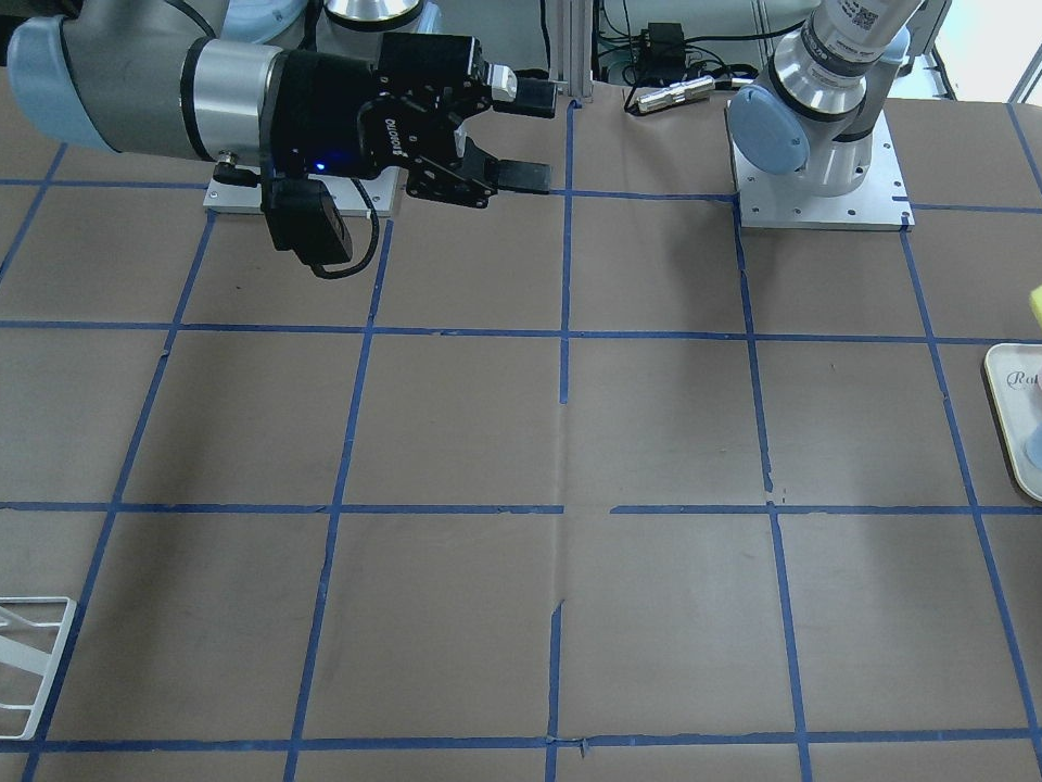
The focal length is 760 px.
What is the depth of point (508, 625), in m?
0.78
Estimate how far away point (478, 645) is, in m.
0.77
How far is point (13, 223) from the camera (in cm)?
102.0
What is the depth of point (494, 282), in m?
1.00
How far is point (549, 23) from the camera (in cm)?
110.3
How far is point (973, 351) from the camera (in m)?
0.98
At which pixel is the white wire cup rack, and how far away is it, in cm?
(45, 663), 73.9 cm
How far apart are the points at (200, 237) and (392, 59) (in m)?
0.74
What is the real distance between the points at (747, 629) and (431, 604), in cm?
33.4
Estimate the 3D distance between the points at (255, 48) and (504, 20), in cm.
208.7
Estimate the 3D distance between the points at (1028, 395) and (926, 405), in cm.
13.1
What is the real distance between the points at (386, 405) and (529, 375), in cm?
17.4
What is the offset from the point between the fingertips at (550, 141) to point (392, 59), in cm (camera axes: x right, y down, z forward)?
-8.3, -2.2, -7.6
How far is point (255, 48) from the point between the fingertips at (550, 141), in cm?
18.7
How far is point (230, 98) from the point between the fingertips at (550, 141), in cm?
19.5
